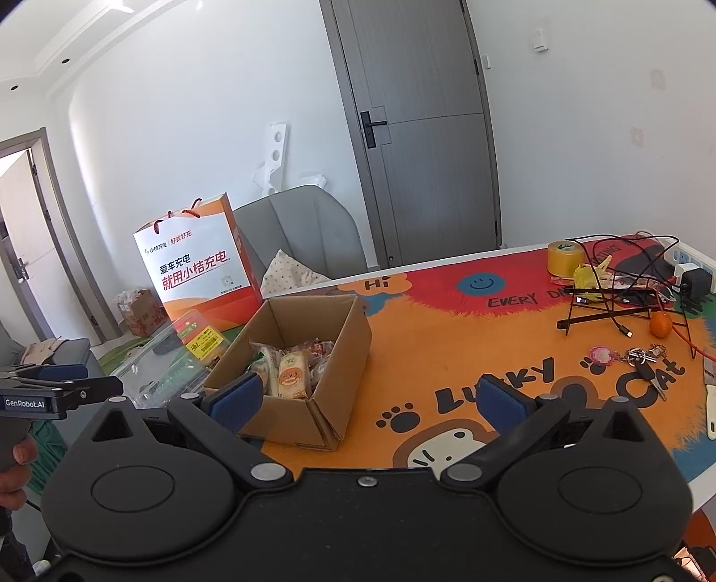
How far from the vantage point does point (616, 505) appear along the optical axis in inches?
1.47

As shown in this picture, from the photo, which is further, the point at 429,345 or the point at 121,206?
the point at 121,206

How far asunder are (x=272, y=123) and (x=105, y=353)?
2.375 metres

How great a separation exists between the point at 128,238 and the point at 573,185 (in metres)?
2.910

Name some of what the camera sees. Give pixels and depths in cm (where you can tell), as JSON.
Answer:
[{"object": "grey chair", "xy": [304, 241], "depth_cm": 116.2}, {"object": "wire stand", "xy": [608, 305]}]

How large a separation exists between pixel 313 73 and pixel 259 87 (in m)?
0.347

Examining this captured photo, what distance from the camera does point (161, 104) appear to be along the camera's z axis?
1682 mm

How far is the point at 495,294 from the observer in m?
0.588

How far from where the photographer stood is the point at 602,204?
90.9 centimetres

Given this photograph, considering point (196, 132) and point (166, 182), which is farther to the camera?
point (166, 182)

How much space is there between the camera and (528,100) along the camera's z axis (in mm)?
1214

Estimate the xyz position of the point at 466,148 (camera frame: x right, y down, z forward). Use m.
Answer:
(0.622, -0.915, 1.897)

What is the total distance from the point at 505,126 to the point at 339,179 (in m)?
1.057

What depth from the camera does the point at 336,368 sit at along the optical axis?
0.374 meters

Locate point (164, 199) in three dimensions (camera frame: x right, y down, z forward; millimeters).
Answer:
(-1458, -683, 2011)

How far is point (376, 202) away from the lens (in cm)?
207.9

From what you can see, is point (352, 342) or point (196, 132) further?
point (196, 132)

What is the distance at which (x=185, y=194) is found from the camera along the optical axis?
6.573 ft
